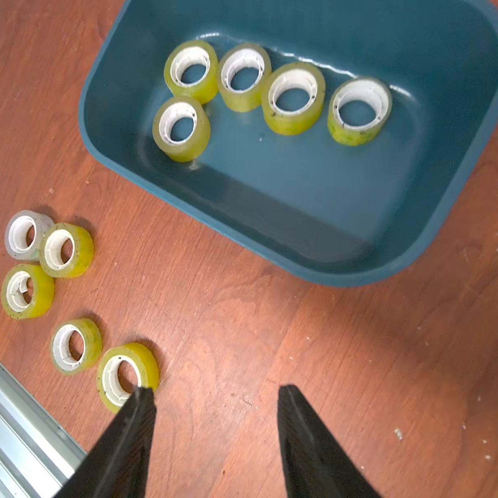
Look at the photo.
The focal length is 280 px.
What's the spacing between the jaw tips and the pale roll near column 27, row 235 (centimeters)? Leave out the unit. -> 28.9
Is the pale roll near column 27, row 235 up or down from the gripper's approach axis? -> down
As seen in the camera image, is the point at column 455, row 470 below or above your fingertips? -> below
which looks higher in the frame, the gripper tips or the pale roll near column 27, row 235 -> the pale roll near column 27, row 235
